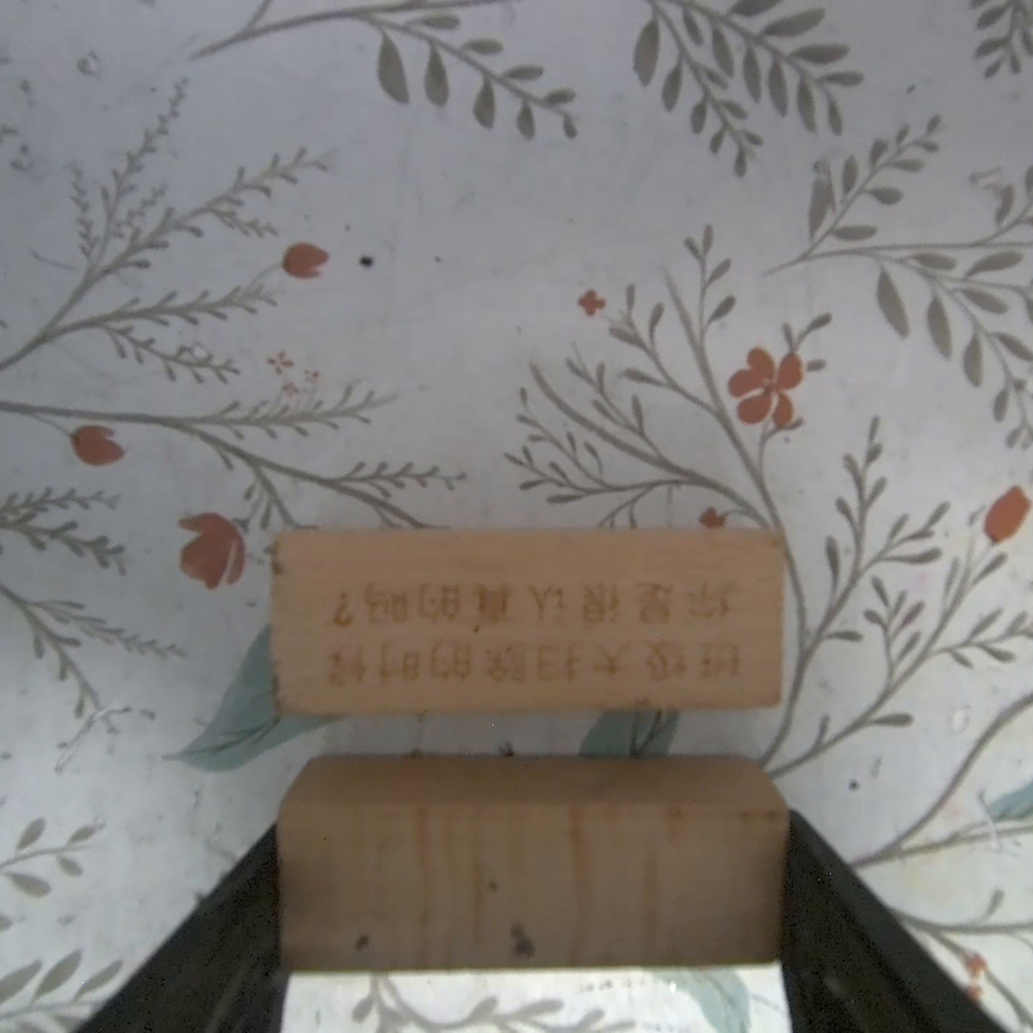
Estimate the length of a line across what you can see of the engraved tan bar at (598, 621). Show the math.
Real size ≈ 7.4 cm
Opposite edges: (273, 622), (782, 621)
Size in pixels = √((782 − 273)² + (622 − 621)²) = 509 px
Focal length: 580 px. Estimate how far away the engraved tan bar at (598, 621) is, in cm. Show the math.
Distance from the camera = focal length × real size ÷ size in pixels = 580 × 7.4 ÷ 509 = 8.4 cm
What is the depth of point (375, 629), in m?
0.08
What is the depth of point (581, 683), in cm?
8.5
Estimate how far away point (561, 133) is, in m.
0.10
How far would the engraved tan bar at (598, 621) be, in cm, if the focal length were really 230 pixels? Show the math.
Distance from the camera = focal length × real size ÷ size in pixels = 230 × 7.4 ÷ 509 = 3.3 cm
